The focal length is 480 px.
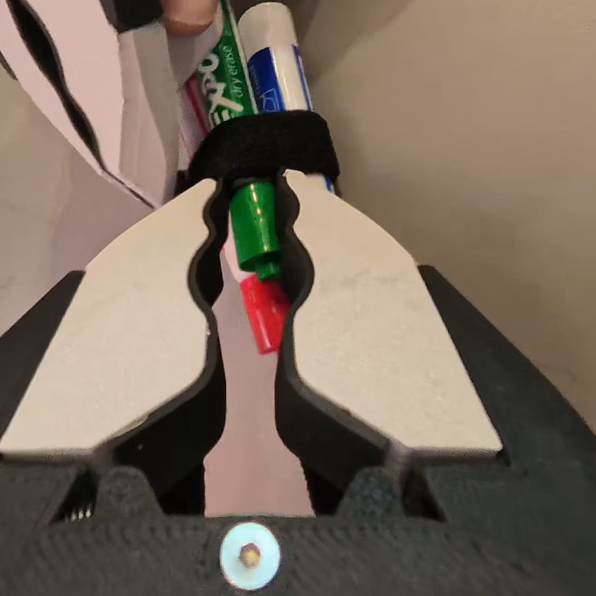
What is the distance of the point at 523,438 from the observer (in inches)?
2.78

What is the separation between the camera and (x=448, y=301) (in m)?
0.088

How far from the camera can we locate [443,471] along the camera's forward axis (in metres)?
0.067

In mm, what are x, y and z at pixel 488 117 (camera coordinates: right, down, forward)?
(55, -54, 139)

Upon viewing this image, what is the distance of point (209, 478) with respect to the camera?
17.9 centimetres

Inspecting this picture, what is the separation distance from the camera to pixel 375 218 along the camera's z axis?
6.02 inches

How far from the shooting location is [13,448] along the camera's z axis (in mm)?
63

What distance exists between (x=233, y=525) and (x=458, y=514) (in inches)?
1.04

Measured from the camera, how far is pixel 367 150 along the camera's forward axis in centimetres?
15.2

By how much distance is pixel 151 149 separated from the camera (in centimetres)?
12.3

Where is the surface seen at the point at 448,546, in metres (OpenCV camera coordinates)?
(0.015, 0.025, 0.056)

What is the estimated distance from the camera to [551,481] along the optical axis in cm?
6.7

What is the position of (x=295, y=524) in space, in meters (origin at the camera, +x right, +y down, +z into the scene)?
(-0.001, 0.023, 0.056)
